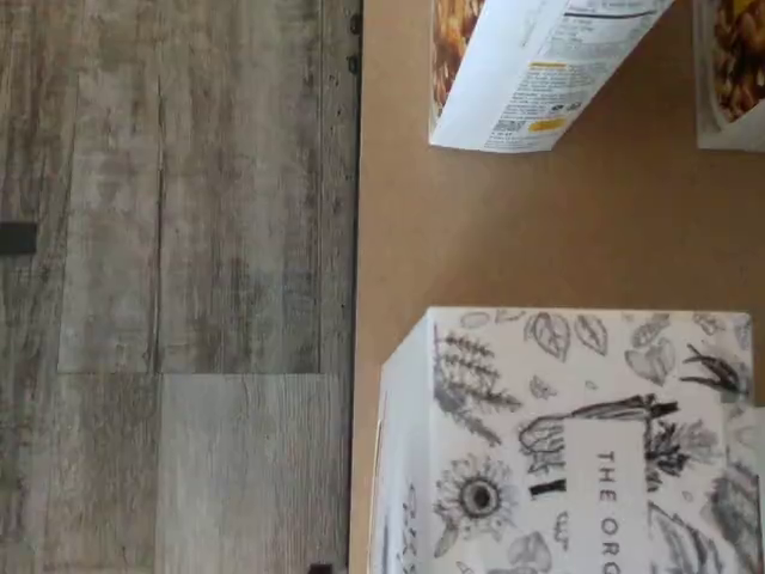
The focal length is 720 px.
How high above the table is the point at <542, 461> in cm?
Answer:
Around 18.6 cm.
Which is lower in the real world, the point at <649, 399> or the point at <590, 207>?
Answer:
The point at <590, 207>.
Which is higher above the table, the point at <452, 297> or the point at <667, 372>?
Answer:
The point at <667, 372>.
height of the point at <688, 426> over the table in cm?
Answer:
Around 18.6 cm.
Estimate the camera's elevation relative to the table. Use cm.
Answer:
Around 32.0 cm.
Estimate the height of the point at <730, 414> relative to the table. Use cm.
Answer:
Around 18.6 cm.
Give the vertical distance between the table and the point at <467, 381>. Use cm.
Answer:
Around 18.4 cm.
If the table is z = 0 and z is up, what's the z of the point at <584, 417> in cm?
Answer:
Around 18.6 cm.
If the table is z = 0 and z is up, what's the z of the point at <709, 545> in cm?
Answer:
Around 18.8 cm.
